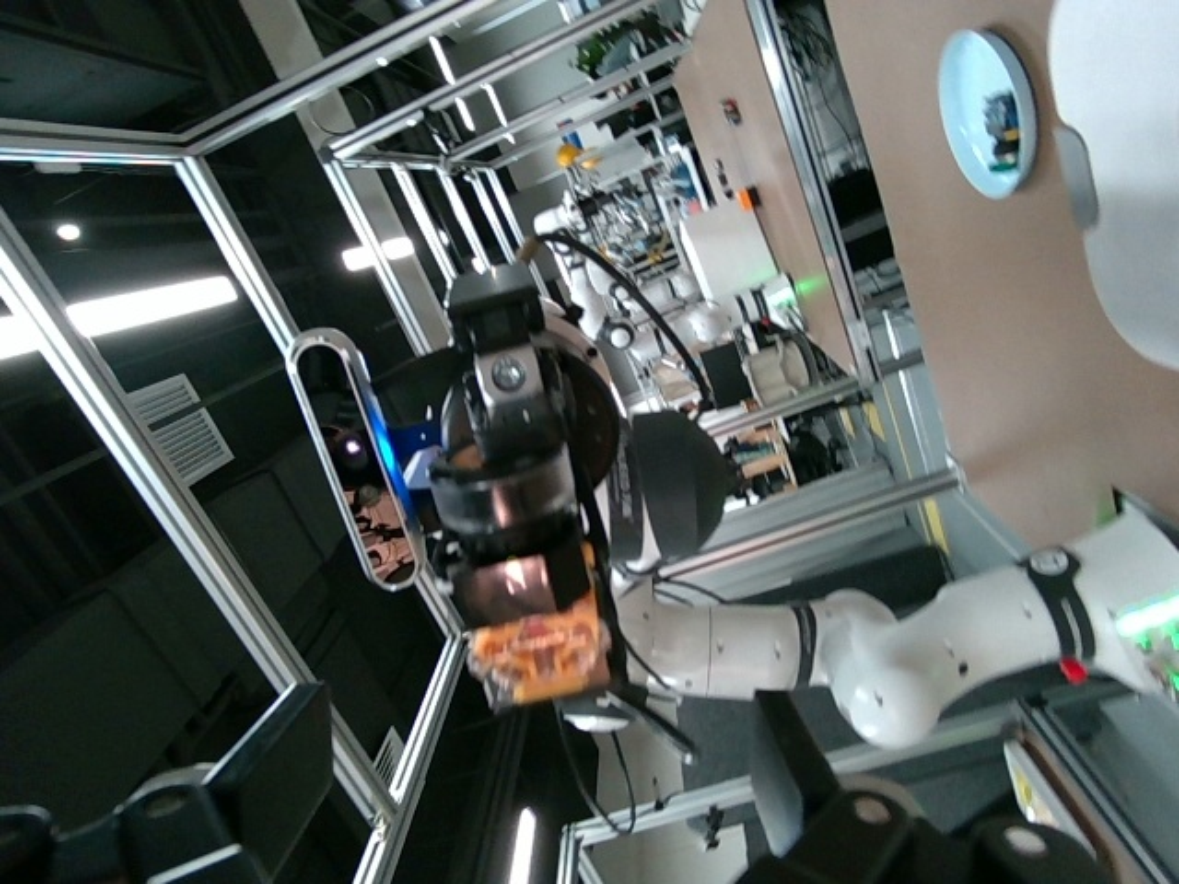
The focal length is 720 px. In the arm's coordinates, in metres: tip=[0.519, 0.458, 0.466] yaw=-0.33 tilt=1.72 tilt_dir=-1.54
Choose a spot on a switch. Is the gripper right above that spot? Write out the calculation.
Switch: pixel (542, 660)
Going straight down, the gripper lands: right of the picture
Gap right in the picture ≈ 0.001 m
Gap up in the picture ≈ -0.016 m
Picture right, in the arm's axes = (cos(yaw), sin(yaw)) = (cos(-0.33), sin(-0.33)) = (0.946, -0.324)
Picture up, in the arm's axes = (-sin(yaw), cos(yaw)) = (0.324, 0.946)
Move = gap right × picture right + gap up × picture up = 0.001 × (0.946, -0.324) + (-0.016) × (0.324, 0.946) = (-0.004, -0.015) m
New position = tip + move = (0.519, 0.458) + (-0.004, -0.015) = (0.515, 0.443) m
Length of the move = √((-0.004)² + (-0.015)²) = 0.016 m
Lined up (within 0.02 m)? 0.016 < 0.02, so yes
